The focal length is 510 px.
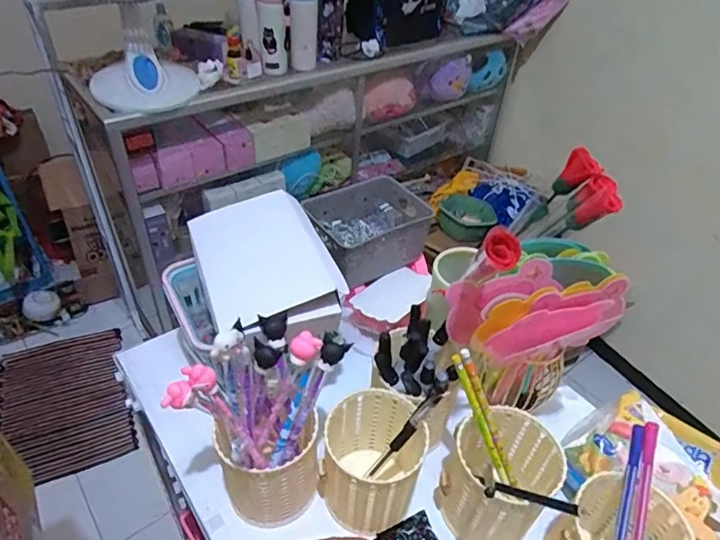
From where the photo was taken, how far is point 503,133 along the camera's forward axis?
2093mm

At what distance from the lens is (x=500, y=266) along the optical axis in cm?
34.8

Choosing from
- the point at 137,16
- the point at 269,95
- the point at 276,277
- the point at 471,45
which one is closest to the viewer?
the point at 276,277

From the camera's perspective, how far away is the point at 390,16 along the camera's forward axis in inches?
60.70

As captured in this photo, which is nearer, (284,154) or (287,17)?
(287,17)

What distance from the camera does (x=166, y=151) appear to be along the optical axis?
123.5cm

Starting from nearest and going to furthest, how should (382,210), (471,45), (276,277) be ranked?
(276,277) < (382,210) < (471,45)

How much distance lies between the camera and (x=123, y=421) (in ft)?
5.463

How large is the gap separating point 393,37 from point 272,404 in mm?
1423

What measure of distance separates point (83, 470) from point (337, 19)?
1536 mm

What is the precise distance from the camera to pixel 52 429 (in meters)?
1.635

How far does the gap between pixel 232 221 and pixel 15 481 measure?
21.99 inches

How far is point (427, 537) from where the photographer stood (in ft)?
1.457

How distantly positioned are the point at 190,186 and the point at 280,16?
1.612 ft

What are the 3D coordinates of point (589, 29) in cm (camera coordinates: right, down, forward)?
(80.9, -84.7, 179.7)

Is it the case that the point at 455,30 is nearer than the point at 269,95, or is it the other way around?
the point at 269,95

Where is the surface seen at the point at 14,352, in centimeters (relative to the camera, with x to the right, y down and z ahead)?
(-119.1, 28.4, 175.9)

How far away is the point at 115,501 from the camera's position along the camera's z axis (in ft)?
5.004

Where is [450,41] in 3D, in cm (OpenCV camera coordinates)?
(30.1, -75.9, 169.1)

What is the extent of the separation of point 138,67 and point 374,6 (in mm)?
717

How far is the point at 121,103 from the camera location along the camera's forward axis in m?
1.123

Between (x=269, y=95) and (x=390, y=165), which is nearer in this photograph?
(x=269, y=95)

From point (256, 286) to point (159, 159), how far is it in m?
0.817
